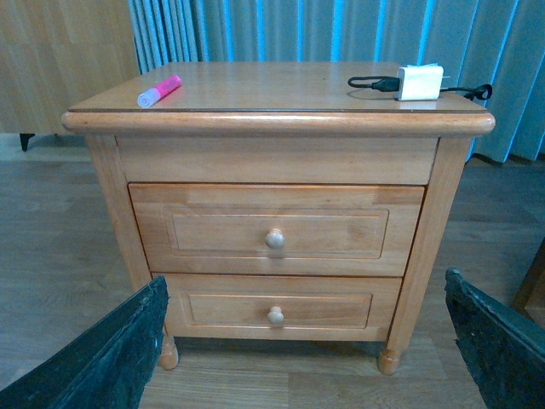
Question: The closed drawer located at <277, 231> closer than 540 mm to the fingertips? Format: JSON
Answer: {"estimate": true}

